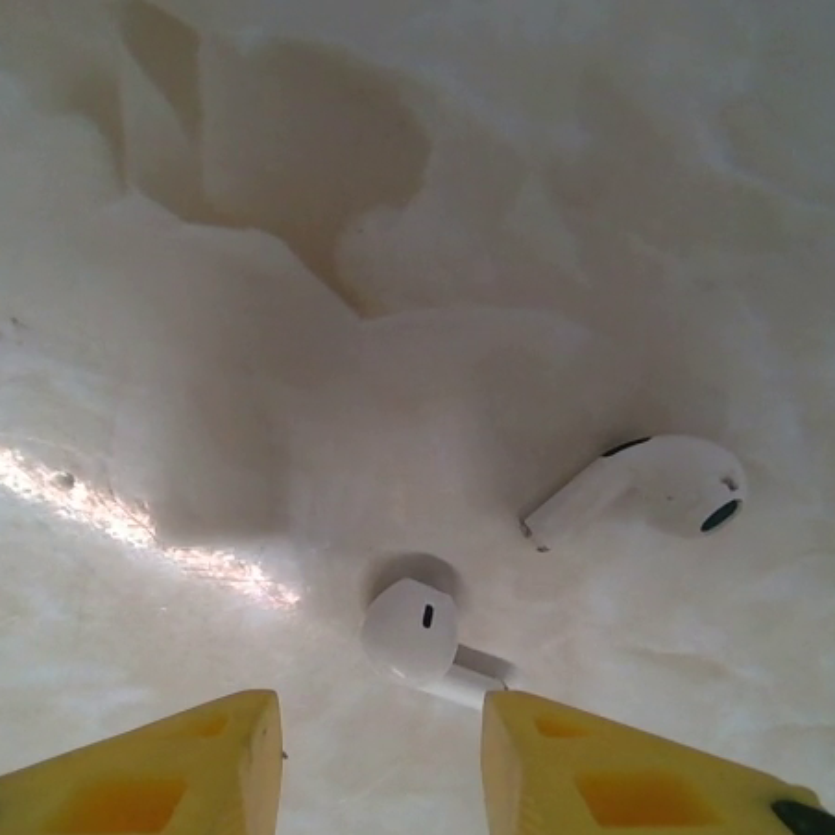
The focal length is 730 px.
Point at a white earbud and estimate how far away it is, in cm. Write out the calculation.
Position in the image: (688, 479)
Edges: (552, 497), (745, 479)
Size in the image = √((745 − 552)² + (497 − 479)²) = 194 px
Physical size ≈ 2.8 cm
Distance from the camera = focal length × physical size / size in the image = 730 × 2.8 / 194 = 10.5 cm
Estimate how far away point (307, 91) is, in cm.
8.8
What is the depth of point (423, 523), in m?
0.12
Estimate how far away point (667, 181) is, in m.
0.10
